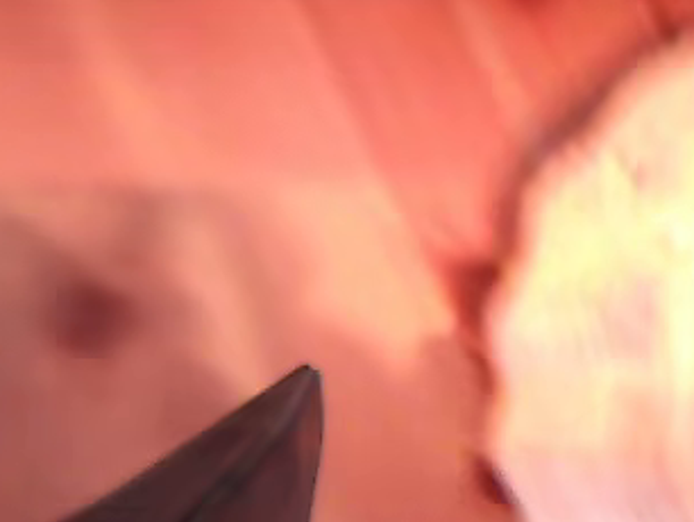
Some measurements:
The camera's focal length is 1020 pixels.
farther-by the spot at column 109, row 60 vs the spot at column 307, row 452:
0.14 meters
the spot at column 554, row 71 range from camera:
0.28 meters
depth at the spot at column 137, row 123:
0.26 meters
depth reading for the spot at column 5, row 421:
0.24 meters
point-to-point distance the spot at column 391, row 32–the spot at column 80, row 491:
0.13 meters
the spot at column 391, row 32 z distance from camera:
0.27 meters
